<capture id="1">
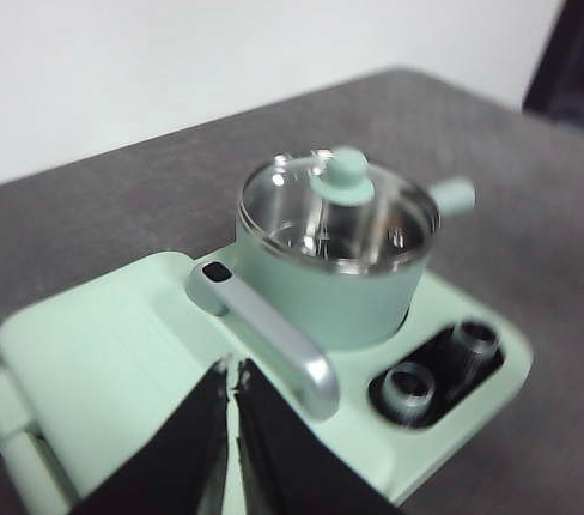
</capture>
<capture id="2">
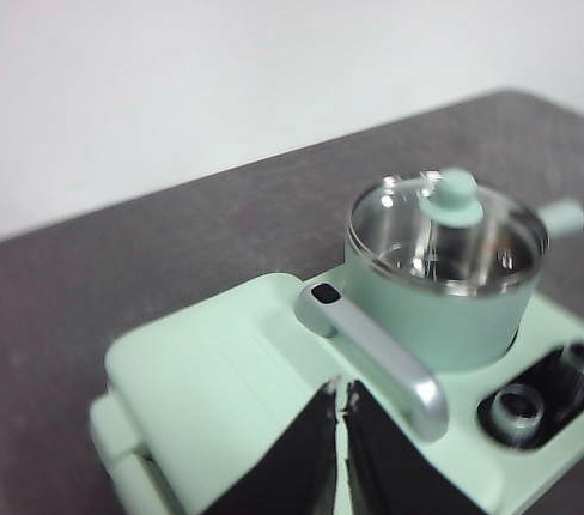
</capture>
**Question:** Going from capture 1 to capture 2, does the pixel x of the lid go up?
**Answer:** Yes

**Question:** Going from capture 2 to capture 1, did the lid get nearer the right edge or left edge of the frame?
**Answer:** Left edge

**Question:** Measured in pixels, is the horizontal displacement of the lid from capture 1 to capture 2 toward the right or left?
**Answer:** Right

